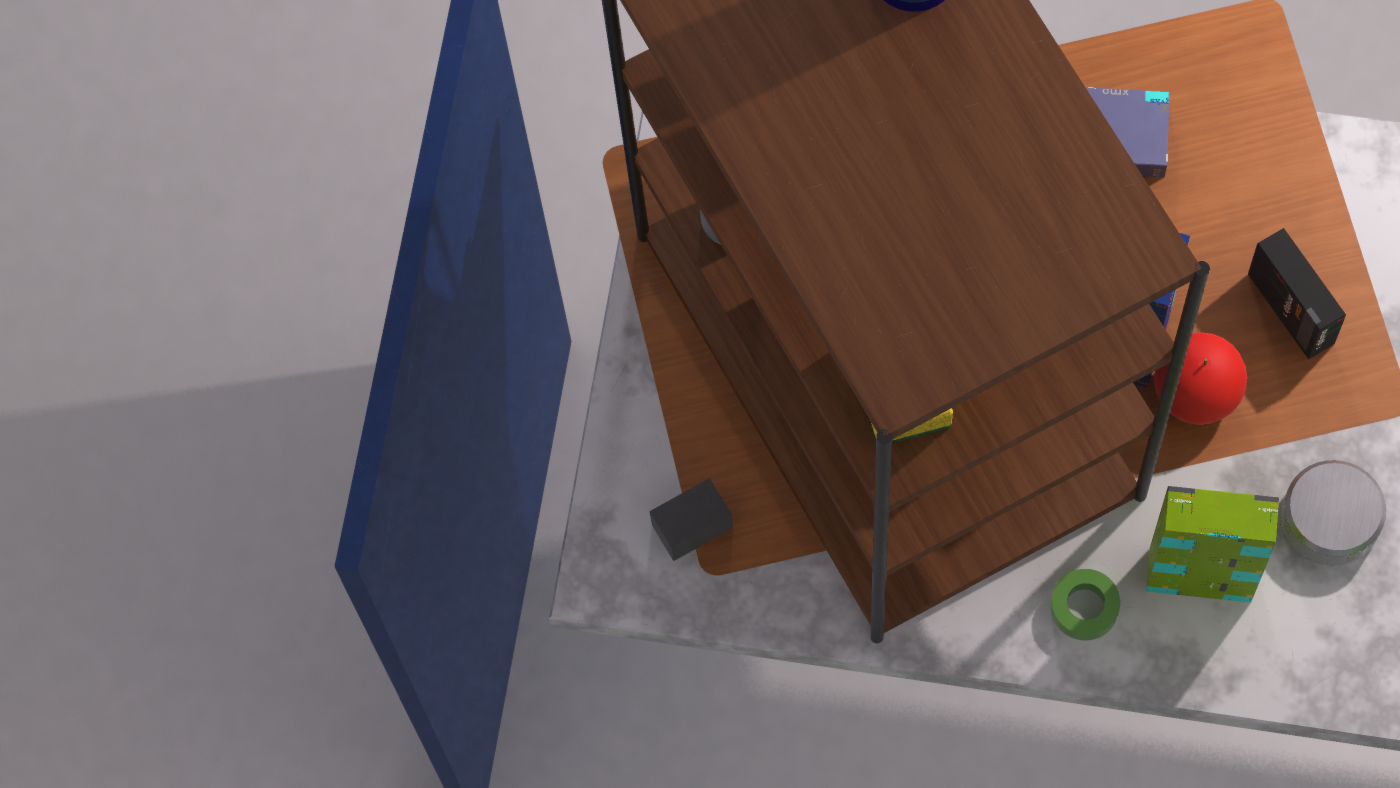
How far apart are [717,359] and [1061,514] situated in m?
0.327

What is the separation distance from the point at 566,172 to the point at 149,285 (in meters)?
0.509

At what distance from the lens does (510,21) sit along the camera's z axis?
4.055 metres

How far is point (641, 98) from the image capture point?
2631 millimetres

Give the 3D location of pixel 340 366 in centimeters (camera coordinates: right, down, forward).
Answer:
(-41.8, -3.2, 391.5)

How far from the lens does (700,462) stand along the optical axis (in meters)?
2.904

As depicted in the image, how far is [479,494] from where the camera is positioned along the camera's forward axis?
3.377 metres

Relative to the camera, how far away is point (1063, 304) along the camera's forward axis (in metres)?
2.378

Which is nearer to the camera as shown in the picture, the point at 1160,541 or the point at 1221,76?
the point at 1160,541

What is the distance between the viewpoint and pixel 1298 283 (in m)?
2.859

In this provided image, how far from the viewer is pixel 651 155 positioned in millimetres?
2800

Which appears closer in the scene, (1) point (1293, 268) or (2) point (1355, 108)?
(1) point (1293, 268)

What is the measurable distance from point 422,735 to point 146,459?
0.718m

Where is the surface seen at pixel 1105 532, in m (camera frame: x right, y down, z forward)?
(0.346, 0.118, 2.869)

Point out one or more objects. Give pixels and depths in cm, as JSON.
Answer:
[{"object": "can", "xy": [1333, 512], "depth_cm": 283.0}]

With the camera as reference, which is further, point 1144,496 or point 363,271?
point 363,271

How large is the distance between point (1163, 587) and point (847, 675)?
3.194ft

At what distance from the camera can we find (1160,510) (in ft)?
9.426
